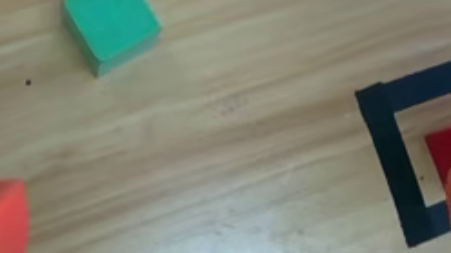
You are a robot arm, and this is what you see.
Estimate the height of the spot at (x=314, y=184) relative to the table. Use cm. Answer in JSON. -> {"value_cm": 0.0}
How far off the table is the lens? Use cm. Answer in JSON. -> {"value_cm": 42.0}
